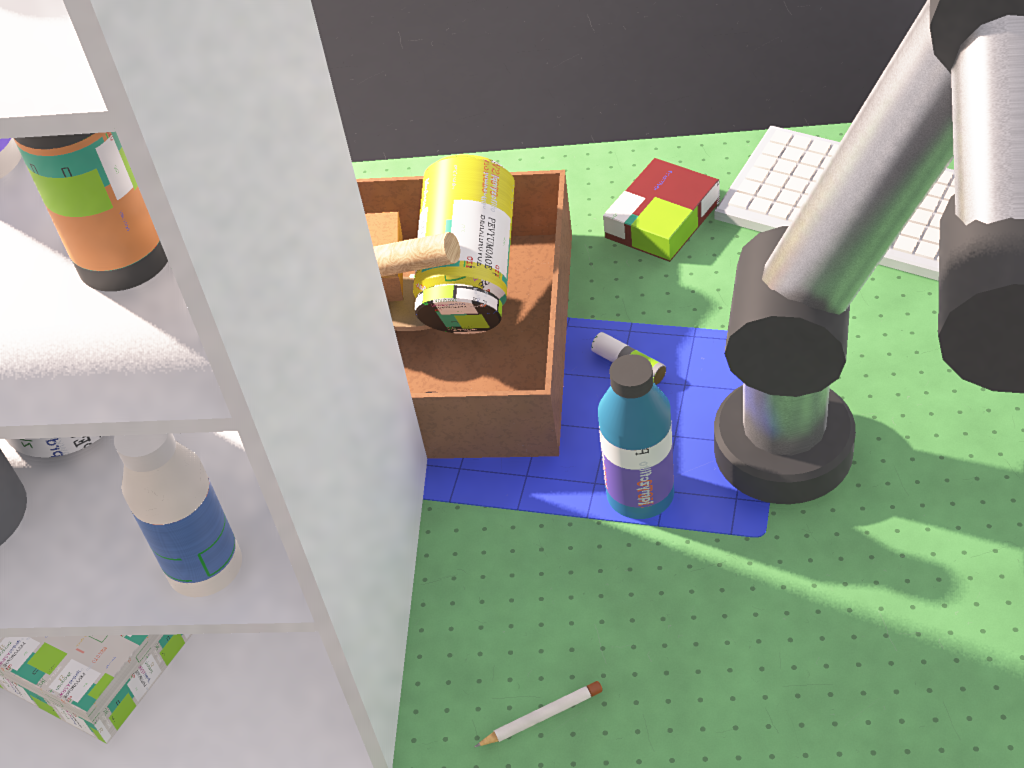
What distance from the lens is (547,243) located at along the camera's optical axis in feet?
4.196

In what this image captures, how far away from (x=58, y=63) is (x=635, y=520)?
0.618 meters

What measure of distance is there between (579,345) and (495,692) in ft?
1.087

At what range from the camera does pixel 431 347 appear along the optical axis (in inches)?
47.59

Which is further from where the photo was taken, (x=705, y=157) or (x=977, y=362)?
(x=705, y=157)

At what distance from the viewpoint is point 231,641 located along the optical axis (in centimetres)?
102.5

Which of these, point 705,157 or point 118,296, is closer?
point 118,296

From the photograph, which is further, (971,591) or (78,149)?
(971,591)

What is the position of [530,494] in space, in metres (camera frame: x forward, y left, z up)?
(1.096, -0.014, -0.086)

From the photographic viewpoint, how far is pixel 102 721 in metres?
0.967

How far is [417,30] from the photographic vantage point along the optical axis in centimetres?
289.8

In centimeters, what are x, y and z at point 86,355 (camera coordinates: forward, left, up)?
(71.5, 21.5, 1.4)

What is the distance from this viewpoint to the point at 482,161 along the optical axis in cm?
115.1

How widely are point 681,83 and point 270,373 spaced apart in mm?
2101

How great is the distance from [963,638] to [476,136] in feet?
6.002

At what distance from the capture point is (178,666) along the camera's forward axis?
1.016 m

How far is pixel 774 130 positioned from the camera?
1.333 m
